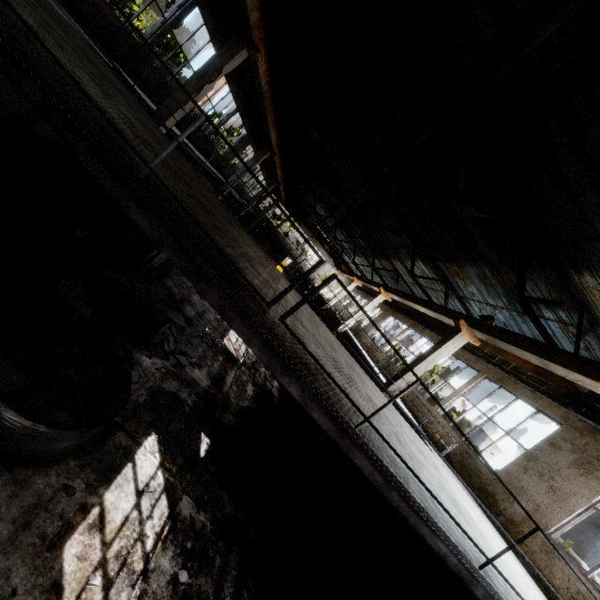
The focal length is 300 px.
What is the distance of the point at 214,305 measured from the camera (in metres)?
2.36

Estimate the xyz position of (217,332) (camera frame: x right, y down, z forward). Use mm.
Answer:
(-3494, 1362, 12633)

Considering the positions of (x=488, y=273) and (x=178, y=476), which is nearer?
(x=178, y=476)

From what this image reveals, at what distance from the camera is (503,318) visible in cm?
1232

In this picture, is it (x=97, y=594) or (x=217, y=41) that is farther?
(x=217, y=41)

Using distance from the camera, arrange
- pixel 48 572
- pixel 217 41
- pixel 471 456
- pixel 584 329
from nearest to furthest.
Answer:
1. pixel 48 572
2. pixel 584 329
3. pixel 471 456
4. pixel 217 41

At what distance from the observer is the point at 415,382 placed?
242 centimetres

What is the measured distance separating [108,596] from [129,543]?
25.5 inches

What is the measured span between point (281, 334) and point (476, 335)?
10.6 meters

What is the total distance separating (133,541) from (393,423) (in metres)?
4.40

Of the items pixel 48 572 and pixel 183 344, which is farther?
pixel 183 344

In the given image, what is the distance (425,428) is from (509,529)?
4.77m

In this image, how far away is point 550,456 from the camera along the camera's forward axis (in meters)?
8.70

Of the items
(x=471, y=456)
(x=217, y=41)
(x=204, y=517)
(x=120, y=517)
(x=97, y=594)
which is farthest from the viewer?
(x=217, y=41)

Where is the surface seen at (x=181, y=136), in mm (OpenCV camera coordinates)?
(-822, -1134, 2080)

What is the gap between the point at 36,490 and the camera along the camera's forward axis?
13.0 ft

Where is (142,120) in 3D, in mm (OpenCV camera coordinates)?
(-2603, -2976, 4973)

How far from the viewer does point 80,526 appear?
4078mm

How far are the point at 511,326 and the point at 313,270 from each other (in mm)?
13224

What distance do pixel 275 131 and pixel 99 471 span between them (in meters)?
17.4

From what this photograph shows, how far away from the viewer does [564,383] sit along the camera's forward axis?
10.1 meters

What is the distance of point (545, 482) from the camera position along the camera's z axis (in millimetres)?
8281

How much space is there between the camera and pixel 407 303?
56.6ft
